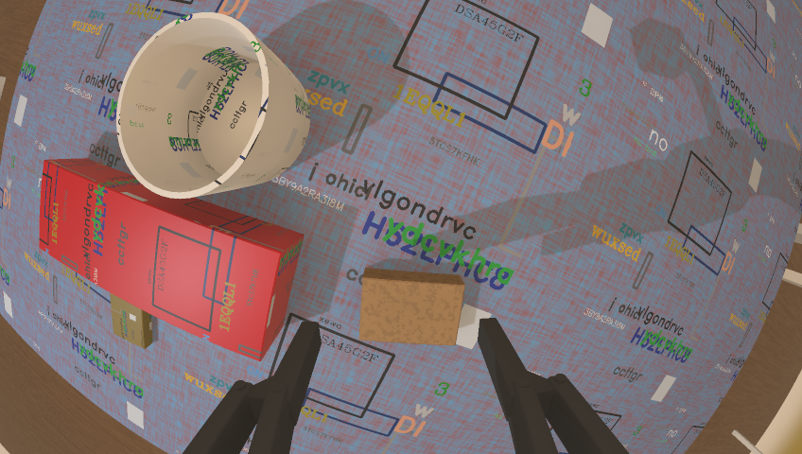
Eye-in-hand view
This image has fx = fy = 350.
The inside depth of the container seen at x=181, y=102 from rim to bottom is 8.2 centimeters.
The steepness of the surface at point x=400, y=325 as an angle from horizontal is 0 deg.
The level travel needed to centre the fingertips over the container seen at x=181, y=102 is 15.4 centimeters.
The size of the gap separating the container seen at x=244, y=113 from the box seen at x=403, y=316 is 8.6 centimeters.
